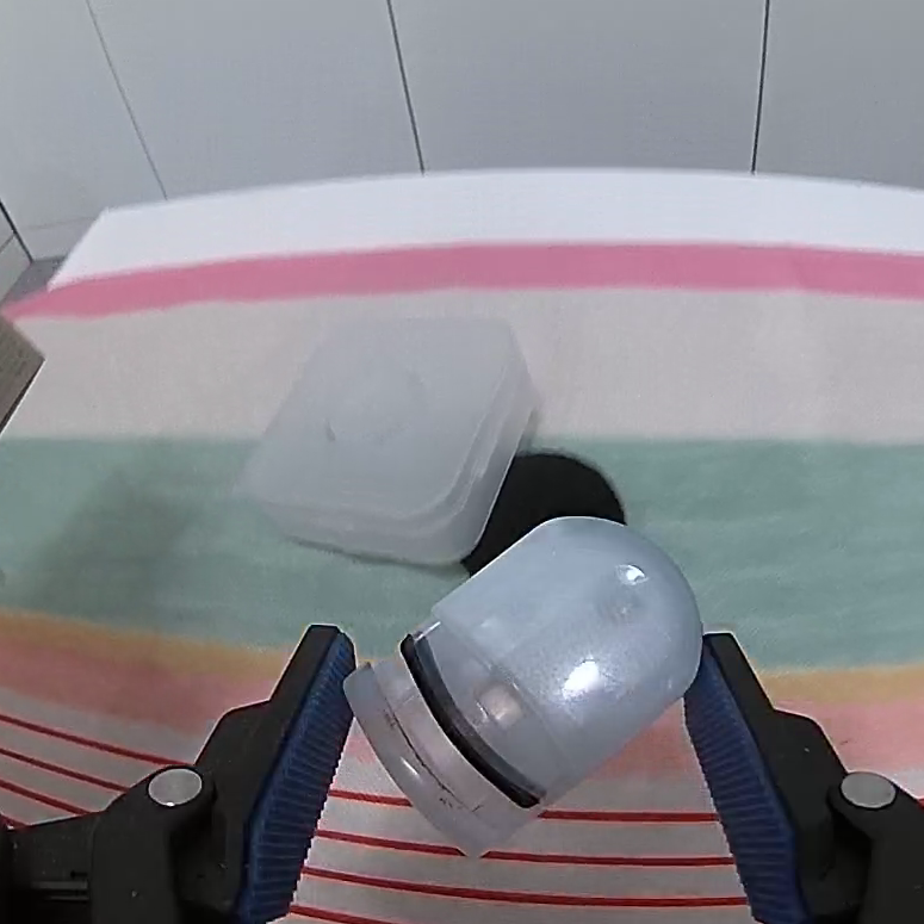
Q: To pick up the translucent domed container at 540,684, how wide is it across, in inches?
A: 1.4 inches
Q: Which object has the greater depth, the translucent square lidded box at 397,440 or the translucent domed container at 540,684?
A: the translucent square lidded box
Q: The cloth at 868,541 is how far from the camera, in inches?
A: 8.6 inches
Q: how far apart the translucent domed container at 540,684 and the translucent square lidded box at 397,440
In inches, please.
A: 5.1 inches
